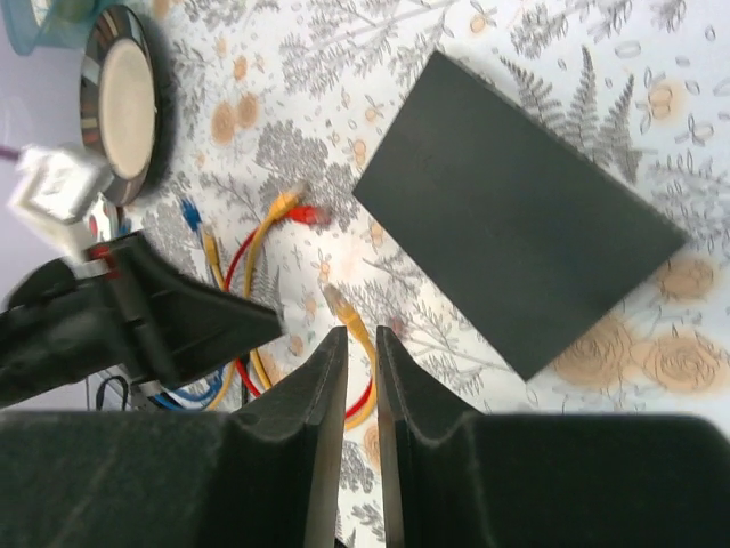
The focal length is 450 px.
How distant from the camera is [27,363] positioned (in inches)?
10.09

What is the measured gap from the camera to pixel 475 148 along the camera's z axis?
234 millimetres

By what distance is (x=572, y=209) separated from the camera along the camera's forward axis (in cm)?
20.6

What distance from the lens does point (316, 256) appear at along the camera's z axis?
0.360 m

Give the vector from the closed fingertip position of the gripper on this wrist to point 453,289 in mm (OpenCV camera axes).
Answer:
(51, -13, 104)

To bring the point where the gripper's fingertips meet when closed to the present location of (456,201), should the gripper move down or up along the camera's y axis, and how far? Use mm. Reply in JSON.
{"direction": "up", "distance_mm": 62}

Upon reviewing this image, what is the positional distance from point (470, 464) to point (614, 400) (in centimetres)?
23.0

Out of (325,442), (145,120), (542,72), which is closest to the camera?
(325,442)

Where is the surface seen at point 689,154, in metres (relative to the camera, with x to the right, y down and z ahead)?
(0.143, -0.055, 0.195)

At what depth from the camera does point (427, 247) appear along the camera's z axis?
0.261 m

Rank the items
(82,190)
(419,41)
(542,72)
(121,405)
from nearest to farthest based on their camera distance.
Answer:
1. (542,72)
2. (82,190)
3. (419,41)
4. (121,405)

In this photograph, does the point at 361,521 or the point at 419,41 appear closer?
the point at 419,41

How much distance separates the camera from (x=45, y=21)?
1.814 ft

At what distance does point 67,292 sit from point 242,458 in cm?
28.9

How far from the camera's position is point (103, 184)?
26.1 cm

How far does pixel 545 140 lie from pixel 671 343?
0.111m

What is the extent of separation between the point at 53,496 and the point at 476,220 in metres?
0.228

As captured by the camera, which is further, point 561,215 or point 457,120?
point 457,120

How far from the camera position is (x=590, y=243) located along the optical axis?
20.2cm

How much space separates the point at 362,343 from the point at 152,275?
15.1 cm

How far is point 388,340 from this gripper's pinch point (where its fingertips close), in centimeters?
2.0

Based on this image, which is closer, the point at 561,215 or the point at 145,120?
the point at 561,215

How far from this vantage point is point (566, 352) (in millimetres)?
240

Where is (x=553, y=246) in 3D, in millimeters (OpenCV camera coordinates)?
(90, -16, 213)

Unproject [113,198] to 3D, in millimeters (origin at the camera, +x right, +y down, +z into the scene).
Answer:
(-314, -101, 555)

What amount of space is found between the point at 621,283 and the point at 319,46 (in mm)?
266

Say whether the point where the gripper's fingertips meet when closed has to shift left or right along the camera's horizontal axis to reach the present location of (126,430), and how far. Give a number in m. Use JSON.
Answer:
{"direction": "left", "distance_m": 0.017}
